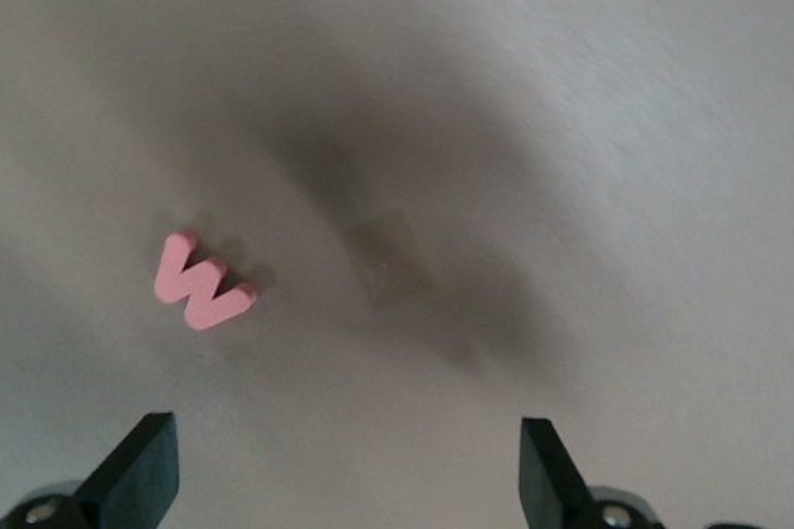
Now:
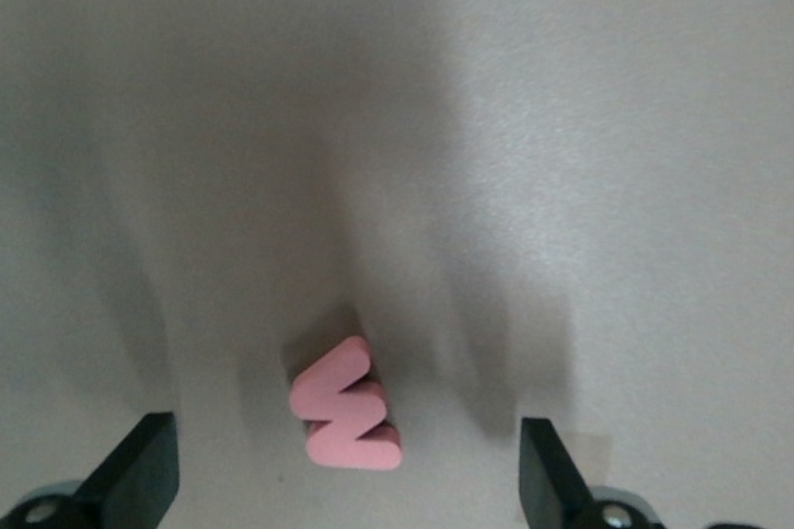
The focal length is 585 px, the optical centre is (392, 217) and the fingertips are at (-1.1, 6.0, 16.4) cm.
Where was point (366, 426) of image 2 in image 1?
[213, 288]
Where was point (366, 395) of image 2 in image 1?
[202, 266]
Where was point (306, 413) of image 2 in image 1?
[170, 296]
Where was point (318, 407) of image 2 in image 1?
[175, 287]
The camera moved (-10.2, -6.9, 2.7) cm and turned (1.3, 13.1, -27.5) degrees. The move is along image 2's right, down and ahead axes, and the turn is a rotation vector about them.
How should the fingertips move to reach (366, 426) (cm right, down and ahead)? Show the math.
In image 1: (213, 288)
Lens distortion: small
Without the rotation = (213, 288) rotated by (-1.3, -13.1, 27.5) degrees = (40, 175)
Parallax in x = 40 - 366 = -326 px
Pixels from centre = 40 - 392 = -352 px
Depth = (focal length * move right - pixels from centre * move ahead) / parallax = (585 * (-10.2) - (-352) * 2.7) / (-326) = (-5967 - (-950.4)) / (-326) = -5016.6 / (-326) = 15.4 cm
Right of the camera = (x - centre x) * depth / focal length = (366 - 392) * 15.4 / 585 = -0.7 cm
Down from the camera = (y - centre y) * depth / focal length = (426 - 217) * 15.4 / 585 = 5.5 cm
Offset = (right, down, depth) - fingertips = (-0.7, 5.5, 15.4) - (-1.1, 6.0, 16.4) = (0.4, -0.5, -1.0) cm
If I closed now, would that point be between the fingertips? yes
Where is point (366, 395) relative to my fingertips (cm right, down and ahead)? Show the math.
In image 1: (202, 266)
Lens distortion: small
Without the rotation = (202, 266) rotated by (-1.3, -13.1, 27.5) degrees = (40, 147)
Parallax in x = 40 - 366 = -326 px
Pixels from centre = 40 - 392 = -352 px
Depth = (focal length * move right - pixels from centre * move ahead) / parallax = (585 * (-10.2) - (-352) * 2.7) / (-326) = (-5967 - (-950.4)) / (-326) = -5016.6 / (-326) = 15.4 cm
Right of the camera = (x - centre x) * depth / focal length = (366 - 392) * 15.4 / 585 = -0.7 cm
Down from the camera = (y - centre y) * depth / focal length = (395 - 217) * 15.4 / 585 = 4.7 cm
Offset = (right, down, depth) - fingertips = (-0.7, 4.7, 15.4) - (-1.1, 6.0, 16.4) = (0.4, -1.3, -1.0) cm
If I closed now, would that point be between the fingertips? maybe
